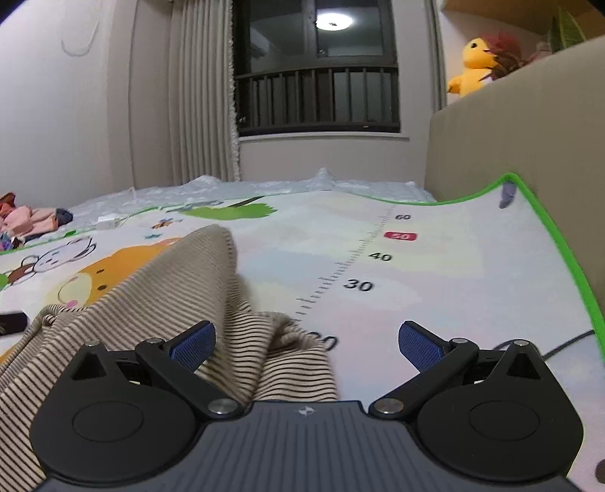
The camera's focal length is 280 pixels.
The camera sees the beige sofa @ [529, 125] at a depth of 26.9 centimeters.
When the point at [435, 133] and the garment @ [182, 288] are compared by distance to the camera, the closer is the garment @ [182, 288].
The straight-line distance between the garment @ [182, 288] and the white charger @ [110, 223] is 67.0 centimeters.
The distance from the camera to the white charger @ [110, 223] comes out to 64.8 centimeters.
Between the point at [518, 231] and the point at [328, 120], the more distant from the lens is the point at [328, 120].
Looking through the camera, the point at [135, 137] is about 177.1 centimeters away.
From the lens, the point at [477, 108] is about 47.5 centimeters away.
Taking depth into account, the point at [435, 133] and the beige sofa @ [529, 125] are 71.1 centimeters apart.
